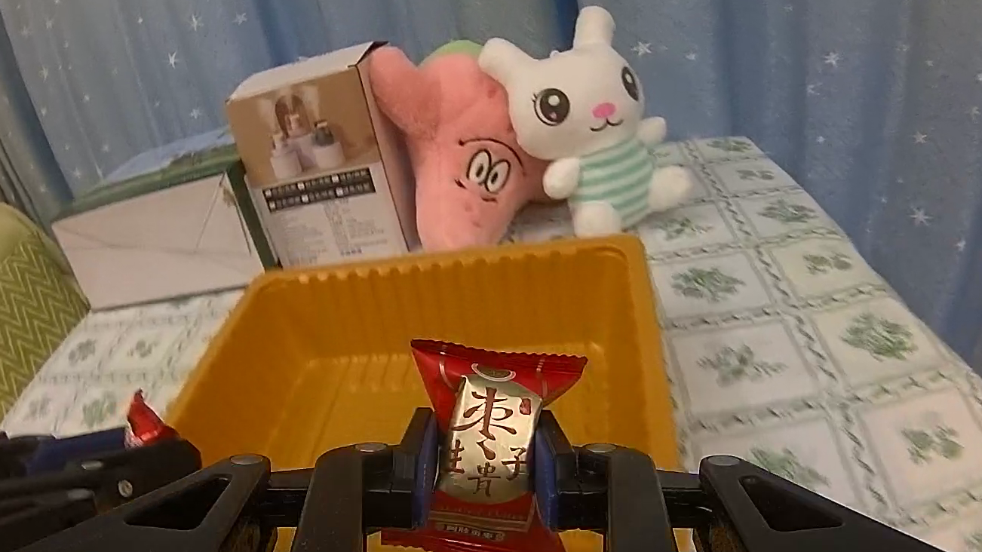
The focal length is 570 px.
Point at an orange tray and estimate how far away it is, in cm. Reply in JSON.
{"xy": [310, 367], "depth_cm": 39.6}
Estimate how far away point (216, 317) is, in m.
0.494
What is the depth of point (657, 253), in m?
0.438
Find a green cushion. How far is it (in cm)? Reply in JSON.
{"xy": [21, 313], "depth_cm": 91.3}
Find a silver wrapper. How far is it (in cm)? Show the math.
Location: (486, 459)
Edges: (482, 503), (497, 379)
Size in pixels = sqrt((497 - 482)**2 + (503 - 379)**2) = 125 px
Actual size ~ 3.0 cm
Depth = focal length * actual size / size in pixels = 570 * 3.0 / 125 = 13.7 cm
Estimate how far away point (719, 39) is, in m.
0.550
